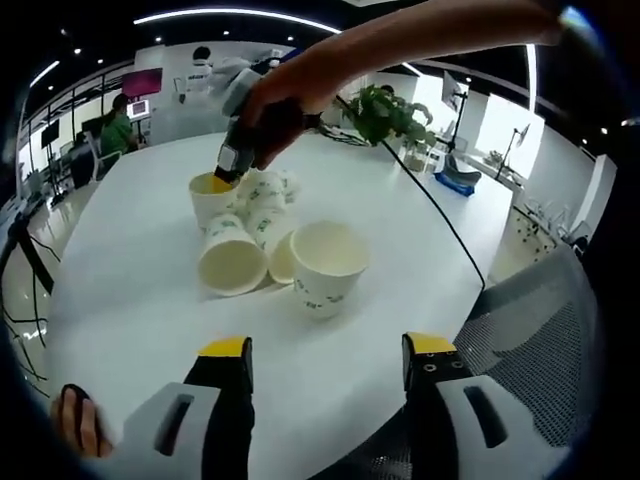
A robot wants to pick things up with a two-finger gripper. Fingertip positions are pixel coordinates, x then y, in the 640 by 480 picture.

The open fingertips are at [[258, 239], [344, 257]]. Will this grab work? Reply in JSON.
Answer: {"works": false, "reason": "finger_hits_object"}

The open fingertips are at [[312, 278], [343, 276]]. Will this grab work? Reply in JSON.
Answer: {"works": false, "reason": "too_narrow"}

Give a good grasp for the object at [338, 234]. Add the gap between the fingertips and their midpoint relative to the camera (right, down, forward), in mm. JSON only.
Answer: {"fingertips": [[280, 260], [371, 281]], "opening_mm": 90, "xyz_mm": [0, 30, 200]}

